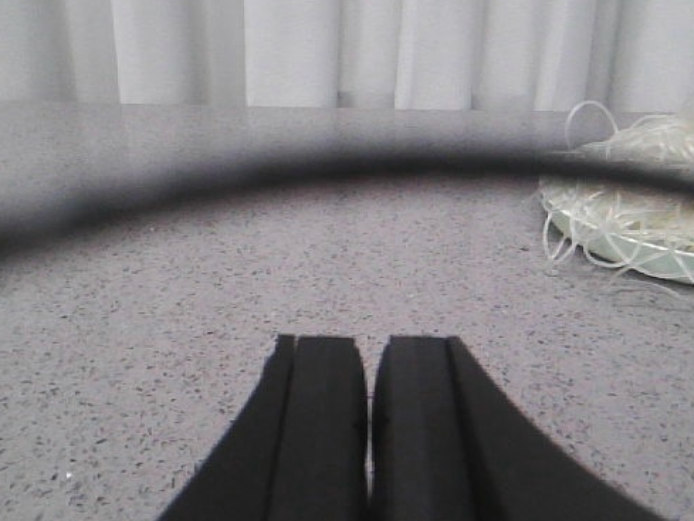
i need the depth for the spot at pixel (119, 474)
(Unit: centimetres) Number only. 23.1
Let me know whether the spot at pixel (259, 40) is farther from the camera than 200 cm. no
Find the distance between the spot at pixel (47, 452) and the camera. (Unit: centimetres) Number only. 24.2
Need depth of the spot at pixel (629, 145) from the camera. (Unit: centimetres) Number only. 39.2
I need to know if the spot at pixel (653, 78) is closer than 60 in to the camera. yes
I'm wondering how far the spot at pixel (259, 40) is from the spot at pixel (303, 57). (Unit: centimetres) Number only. 4.6
